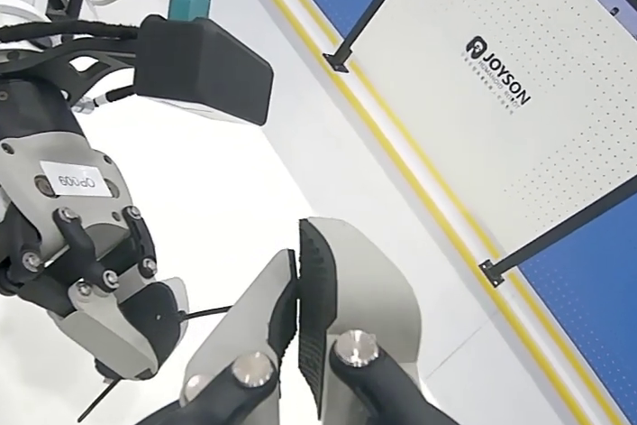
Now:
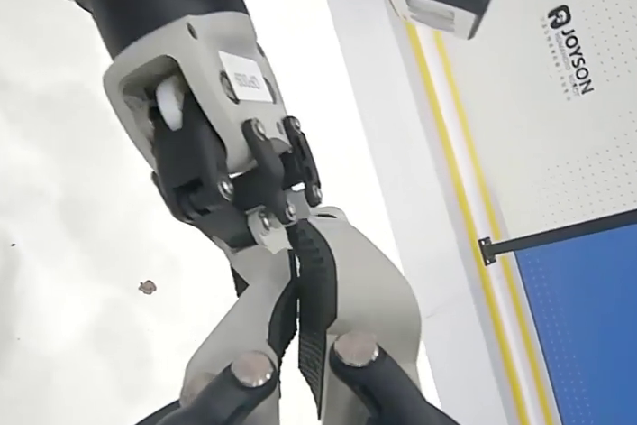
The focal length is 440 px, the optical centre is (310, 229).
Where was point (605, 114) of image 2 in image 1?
[549, 115]
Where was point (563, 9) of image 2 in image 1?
[477, 40]
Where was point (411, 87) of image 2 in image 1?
[370, 146]
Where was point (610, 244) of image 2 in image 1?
[605, 231]
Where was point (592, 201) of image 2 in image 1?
[572, 196]
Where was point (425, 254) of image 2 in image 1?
[434, 295]
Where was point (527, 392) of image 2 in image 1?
[587, 406]
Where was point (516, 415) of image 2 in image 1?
out of view
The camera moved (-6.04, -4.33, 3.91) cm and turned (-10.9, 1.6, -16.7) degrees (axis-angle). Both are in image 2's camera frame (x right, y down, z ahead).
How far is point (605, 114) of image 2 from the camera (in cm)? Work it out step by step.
Match in image 1: (549, 115)
Lens distortion: too large to triangulate
Depth: about 160.4 cm
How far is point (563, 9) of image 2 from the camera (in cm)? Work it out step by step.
Match in image 1: (477, 40)
Lens distortion: too large to triangulate
Depth: about 162.9 cm
